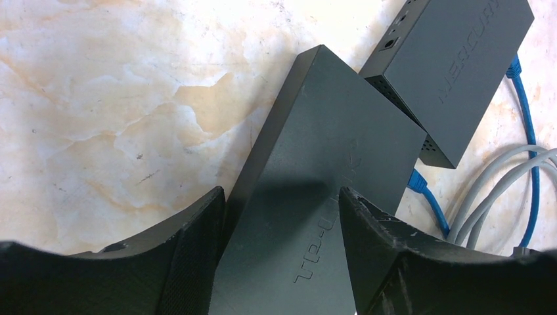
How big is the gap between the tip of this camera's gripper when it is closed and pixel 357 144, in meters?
0.051

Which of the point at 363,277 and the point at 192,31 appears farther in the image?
the point at 192,31

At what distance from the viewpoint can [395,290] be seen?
0.076 metres

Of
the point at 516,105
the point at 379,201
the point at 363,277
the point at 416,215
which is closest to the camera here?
the point at 363,277

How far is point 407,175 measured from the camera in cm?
18.3

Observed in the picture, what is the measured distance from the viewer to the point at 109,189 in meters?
0.129

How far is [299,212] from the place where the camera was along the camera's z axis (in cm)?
14.8

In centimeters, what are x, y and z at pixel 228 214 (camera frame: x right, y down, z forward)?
(-2.8, 2.9, 14.6)

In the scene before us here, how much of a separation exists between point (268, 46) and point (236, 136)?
54mm

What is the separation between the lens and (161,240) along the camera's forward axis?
0.079 meters

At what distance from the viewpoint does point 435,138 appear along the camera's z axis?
0.193 meters

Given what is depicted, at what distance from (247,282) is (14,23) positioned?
0.479 feet

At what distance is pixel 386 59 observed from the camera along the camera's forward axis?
17.4 cm

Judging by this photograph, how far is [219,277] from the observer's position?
5.18 inches

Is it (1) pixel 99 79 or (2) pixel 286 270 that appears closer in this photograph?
(1) pixel 99 79

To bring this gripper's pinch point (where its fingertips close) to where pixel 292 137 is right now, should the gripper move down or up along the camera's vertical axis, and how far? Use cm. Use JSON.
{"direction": "up", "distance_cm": 2.9}

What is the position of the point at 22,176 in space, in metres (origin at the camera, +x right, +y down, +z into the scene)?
(-0.107, 0.008, 0.115)

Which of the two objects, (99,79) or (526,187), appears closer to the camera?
(99,79)

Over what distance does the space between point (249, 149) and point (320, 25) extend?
0.291 ft

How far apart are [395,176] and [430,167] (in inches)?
2.98

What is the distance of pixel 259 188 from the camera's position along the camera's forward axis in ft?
0.449

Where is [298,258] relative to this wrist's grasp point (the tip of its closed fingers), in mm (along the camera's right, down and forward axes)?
(8, 35, 2)

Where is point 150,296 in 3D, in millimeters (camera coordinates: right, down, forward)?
(-30, 31, 63)

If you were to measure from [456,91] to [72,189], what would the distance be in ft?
0.778

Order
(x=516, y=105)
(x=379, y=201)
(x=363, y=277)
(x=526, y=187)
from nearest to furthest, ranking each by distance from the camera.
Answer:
1. (x=363, y=277)
2. (x=379, y=201)
3. (x=516, y=105)
4. (x=526, y=187)

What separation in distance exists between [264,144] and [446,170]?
0.179 meters

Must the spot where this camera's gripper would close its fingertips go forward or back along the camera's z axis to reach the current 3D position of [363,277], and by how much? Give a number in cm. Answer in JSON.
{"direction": "back", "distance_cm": 4.5}
